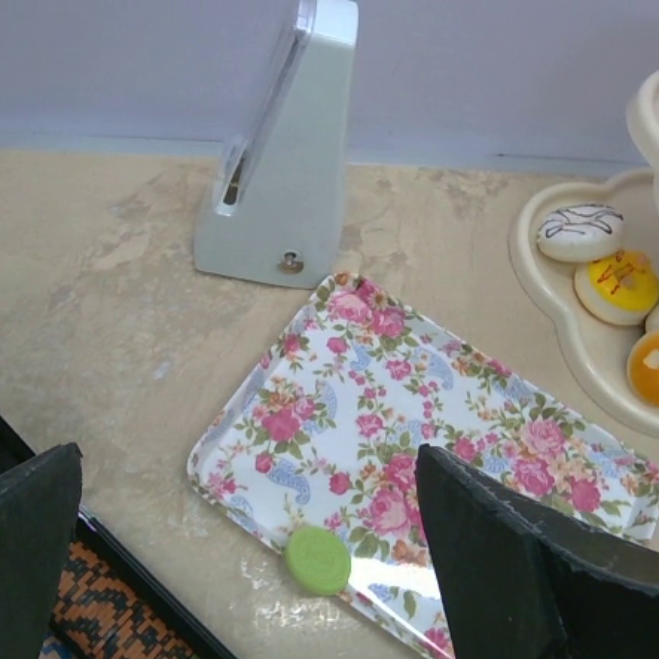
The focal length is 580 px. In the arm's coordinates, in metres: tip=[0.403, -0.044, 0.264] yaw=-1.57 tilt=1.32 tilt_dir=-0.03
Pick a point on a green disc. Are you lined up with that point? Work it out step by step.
Green disc: at (317, 557)
Going straight down, the gripper lands at: (215, 577)
Offset right in the image ~ 0.063 m
Offset up in the image ~ 0.010 m
Image right, in the arm's axes = (cos(yaw), sin(yaw)) = (cos(-1.57), sin(-1.57)) = (0.001, -1.000)
Image up, in the arm's axes = (-sin(yaw), cos(yaw)) = (1.000, 0.001)
Move = offset right * image right + offset up * image up = 0.063 * (0.001, -1.000) + 0.010 * (1.000, 0.001) = (0.010, -0.063) m
New position = tip + move = (0.403, -0.044) + (0.010, -0.063) = (0.413, -0.107) m
Distance to move = sqrt(0.010**2 + (-0.063)**2) = 0.064 m
Lined up (within 0.02 m)? 0.064 >= 0.02, so no
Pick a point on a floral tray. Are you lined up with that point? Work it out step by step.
Floral tray: at (363, 380)
Going straight down, the gripper lands at: (215, 577)
Offset right in the image ~ 0.105 m
Offset up in the image ~ 0.141 m
Image right, in the arm's axes = (cos(yaw), sin(yaw)) = (cos(-1.57), sin(-1.57)) = (0.001, -1.000)
Image up, in the arm's axes = (-sin(yaw), cos(yaw)) = (1.000, 0.001)
Move = offset right * image right + offset up * image up = 0.105 * (0.001, -1.000) + 0.141 * (1.000, 0.001) = (0.141, -0.105) m
New position = tip + move = (0.403, -0.044) + (0.141, -0.105) = (0.544, -0.149) m
Distance to move = sqrt(0.141**2 + (-0.105)**2) = 0.176 m
Lined up (within 0.02 m)? 0.176 >= 0.02, so no
